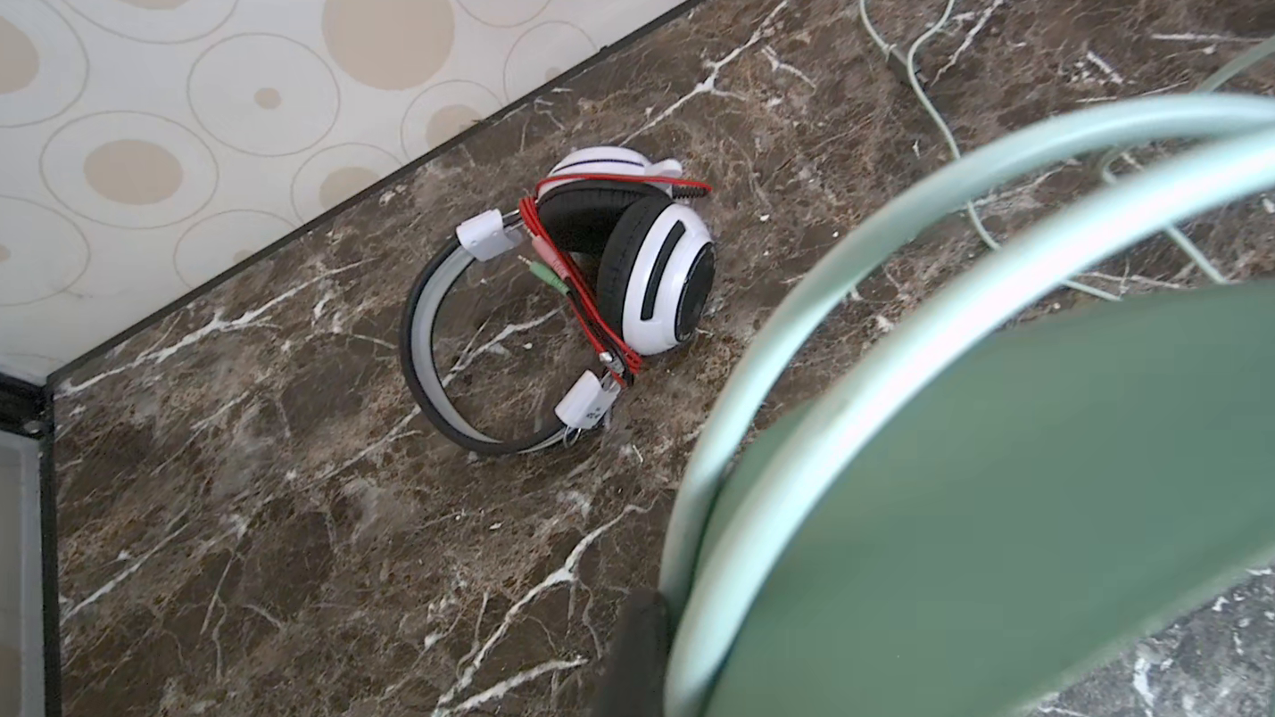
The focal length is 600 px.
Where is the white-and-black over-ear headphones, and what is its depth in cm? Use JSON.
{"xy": [608, 207], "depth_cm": 39.6}
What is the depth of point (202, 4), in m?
0.43
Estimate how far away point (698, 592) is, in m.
0.07
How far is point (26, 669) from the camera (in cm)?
44.0
